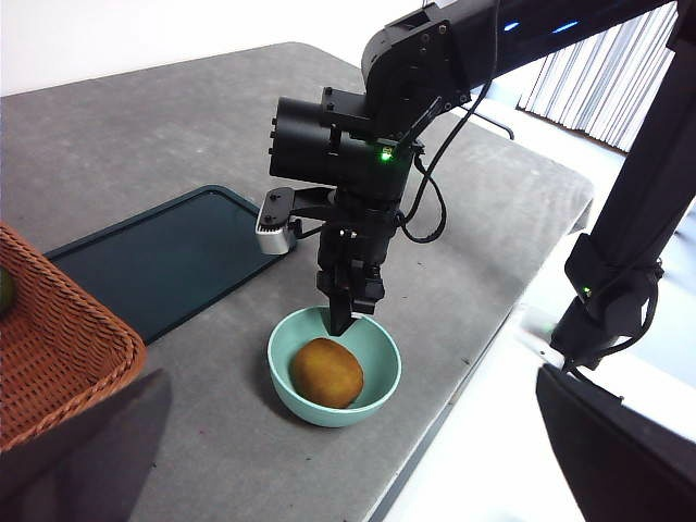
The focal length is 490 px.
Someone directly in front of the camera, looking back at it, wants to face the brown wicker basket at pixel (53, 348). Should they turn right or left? right
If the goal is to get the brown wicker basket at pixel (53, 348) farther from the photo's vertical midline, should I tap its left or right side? right
